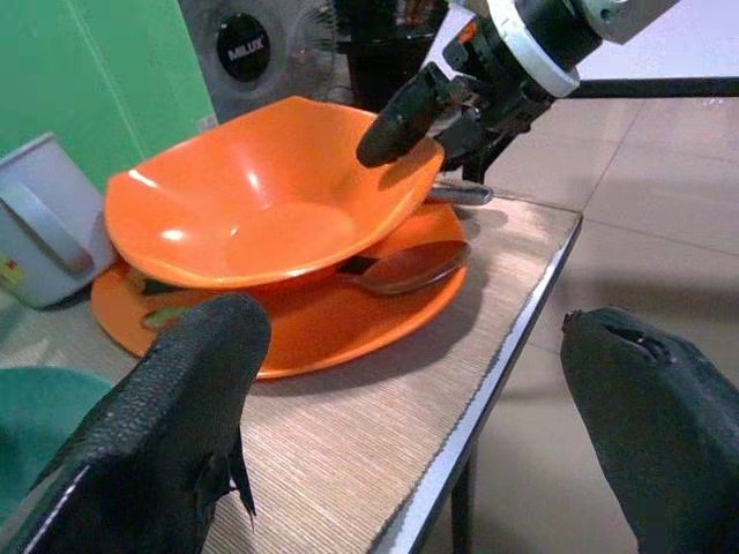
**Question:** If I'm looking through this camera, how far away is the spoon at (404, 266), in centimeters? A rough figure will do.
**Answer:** 28 cm

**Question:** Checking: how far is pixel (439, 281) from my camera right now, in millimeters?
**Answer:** 263 mm

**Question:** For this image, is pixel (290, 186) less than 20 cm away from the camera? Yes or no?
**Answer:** No

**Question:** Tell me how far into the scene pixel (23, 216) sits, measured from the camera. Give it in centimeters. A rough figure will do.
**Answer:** 26 cm

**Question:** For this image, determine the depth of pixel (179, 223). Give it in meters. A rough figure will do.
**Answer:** 0.31 m

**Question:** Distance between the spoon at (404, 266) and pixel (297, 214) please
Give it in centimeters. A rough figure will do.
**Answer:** 10 cm

